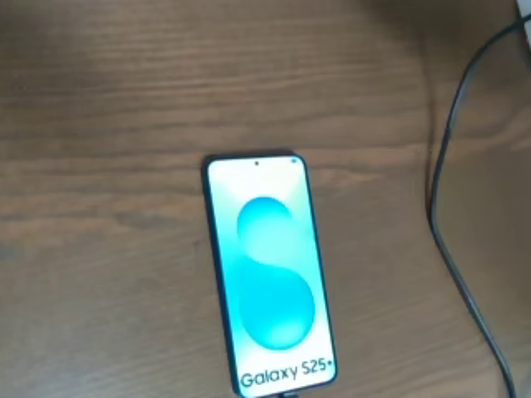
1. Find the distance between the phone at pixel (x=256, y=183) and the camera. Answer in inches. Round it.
~14 in
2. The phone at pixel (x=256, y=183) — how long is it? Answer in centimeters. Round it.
~16 cm
